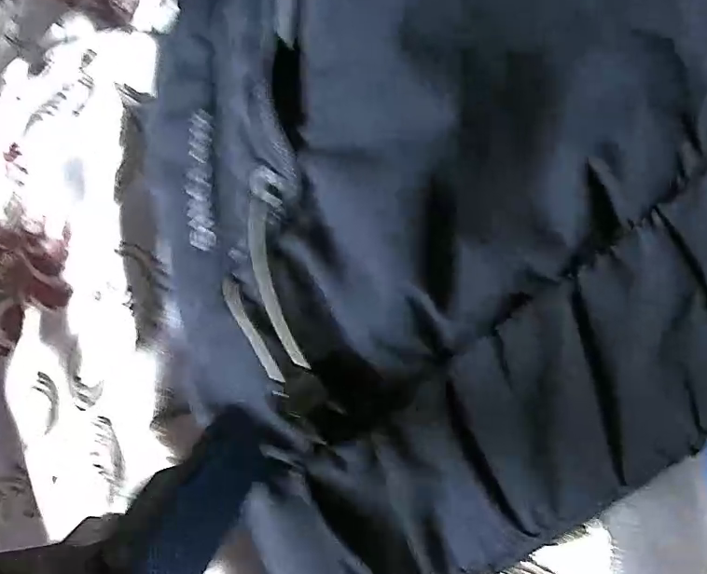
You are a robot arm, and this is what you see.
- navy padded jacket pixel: (570, 69)
